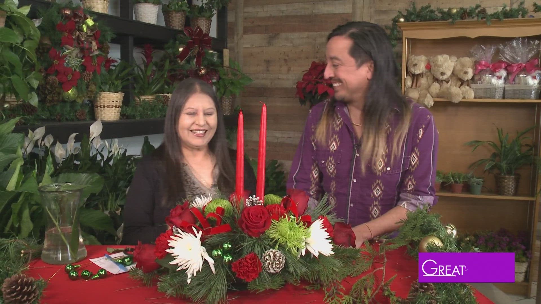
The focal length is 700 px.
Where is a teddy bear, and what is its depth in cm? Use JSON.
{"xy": [419, 80], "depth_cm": 399.4}
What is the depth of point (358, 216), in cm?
259.1
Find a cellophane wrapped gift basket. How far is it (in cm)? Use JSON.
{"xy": [487, 73], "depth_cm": 380.5}
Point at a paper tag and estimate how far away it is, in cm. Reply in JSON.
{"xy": [111, 264], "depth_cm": 185.8}
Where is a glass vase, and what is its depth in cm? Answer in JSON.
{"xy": [62, 224], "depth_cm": 183.9}
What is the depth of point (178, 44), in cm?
370.1
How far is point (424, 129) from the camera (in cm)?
250.4
